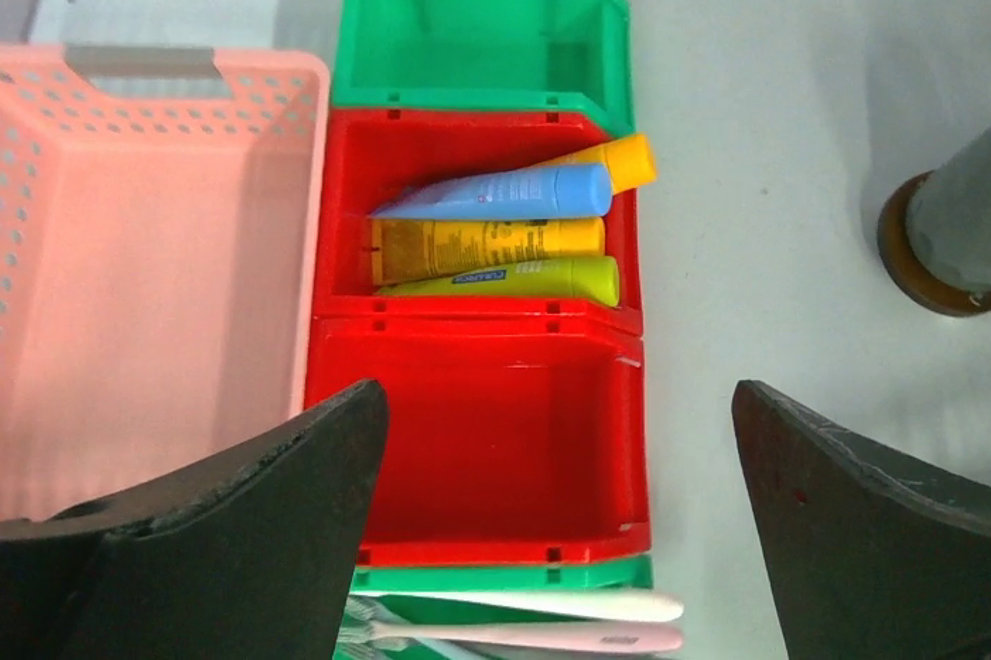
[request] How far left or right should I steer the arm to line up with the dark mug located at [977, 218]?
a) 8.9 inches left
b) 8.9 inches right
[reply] b
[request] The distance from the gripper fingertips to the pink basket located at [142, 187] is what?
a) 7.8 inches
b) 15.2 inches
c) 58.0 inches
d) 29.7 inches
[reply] b
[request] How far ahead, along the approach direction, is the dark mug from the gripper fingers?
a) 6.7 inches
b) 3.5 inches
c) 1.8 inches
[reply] a
